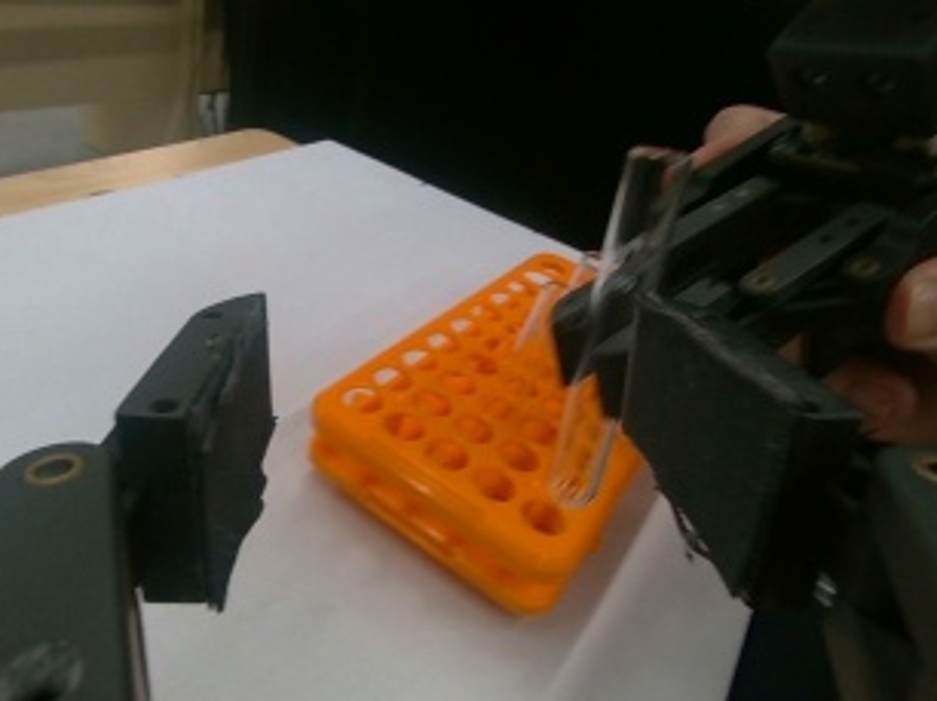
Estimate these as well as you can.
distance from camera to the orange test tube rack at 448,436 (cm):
28.4
